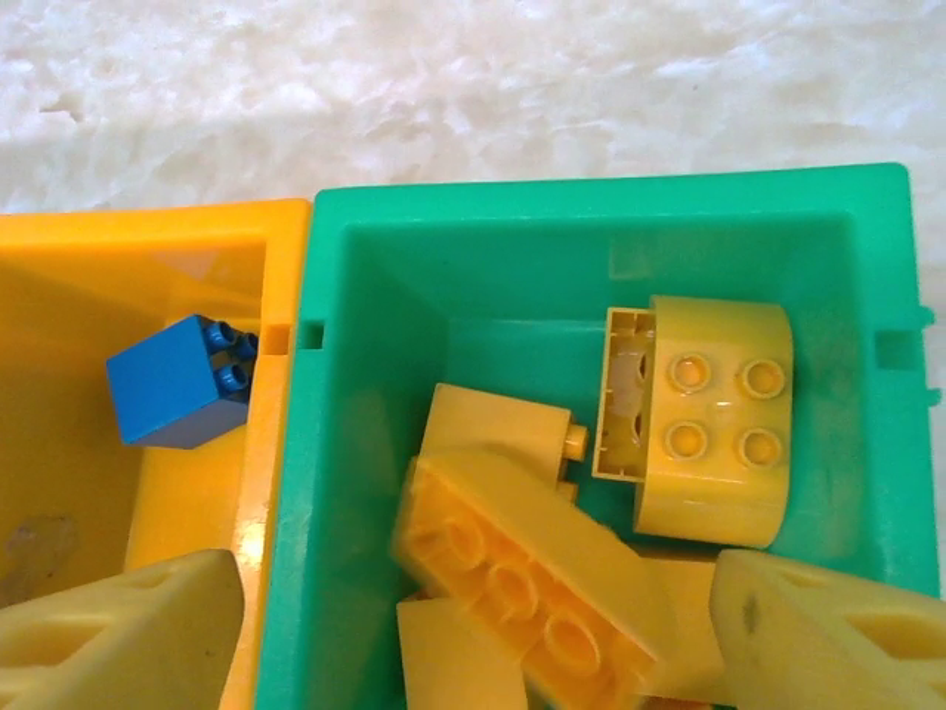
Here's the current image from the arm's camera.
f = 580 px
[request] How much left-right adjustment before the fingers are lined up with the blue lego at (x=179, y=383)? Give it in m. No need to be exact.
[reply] Something like 0.10 m left.
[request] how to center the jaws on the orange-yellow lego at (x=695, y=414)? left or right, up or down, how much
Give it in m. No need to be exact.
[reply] The move is 0.05 m right and 0.00 m up.
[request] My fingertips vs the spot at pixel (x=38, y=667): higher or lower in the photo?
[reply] In the photo, the fingertips appear higher than the spot at pixel (x=38, y=667).
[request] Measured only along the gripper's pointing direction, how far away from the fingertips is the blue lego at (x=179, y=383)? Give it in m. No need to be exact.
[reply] Roughly 0.10 m ahead of the tips.
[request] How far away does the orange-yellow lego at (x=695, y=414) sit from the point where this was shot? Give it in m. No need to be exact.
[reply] Close to 0.14 m.
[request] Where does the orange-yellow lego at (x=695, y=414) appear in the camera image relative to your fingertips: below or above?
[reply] In the camera image, the orange-yellow lego at (x=695, y=414) is above the fingertips.
